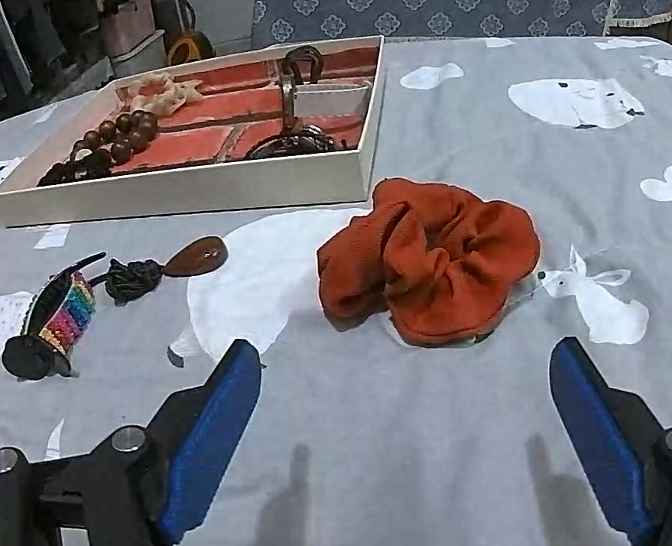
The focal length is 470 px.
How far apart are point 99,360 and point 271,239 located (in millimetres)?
121

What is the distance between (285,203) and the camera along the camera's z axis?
0.964 ft

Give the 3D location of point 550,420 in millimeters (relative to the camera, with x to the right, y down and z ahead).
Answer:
(78, 57, 158)

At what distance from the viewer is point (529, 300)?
0.669ft

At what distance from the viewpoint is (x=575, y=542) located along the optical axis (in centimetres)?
12.0

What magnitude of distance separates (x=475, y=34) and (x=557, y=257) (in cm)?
149.5

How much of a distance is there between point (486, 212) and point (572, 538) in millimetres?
142

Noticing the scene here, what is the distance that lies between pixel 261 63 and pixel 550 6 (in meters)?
1.358

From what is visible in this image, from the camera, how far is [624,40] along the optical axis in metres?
0.427

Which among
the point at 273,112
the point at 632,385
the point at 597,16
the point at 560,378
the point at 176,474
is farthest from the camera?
the point at 597,16

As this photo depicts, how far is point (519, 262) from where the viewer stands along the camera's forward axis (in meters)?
0.191

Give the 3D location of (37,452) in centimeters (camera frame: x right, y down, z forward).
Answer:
(-14.8, 9.0, 18.5)

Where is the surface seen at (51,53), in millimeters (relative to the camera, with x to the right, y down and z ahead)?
(-1271, -886, 1611)

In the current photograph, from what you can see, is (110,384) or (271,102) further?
(271,102)

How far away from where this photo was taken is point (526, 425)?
0.521ft

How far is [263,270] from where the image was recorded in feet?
0.837

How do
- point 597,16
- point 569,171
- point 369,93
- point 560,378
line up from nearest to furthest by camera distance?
point 560,378
point 569,171
point 369,93
point 597,16

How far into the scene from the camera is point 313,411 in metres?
0.186

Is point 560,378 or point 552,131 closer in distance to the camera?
point 560,378

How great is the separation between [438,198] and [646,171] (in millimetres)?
156

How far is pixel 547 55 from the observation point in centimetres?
41.0

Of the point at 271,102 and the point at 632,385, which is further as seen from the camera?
the point at 271,102

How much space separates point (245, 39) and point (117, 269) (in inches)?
143.68
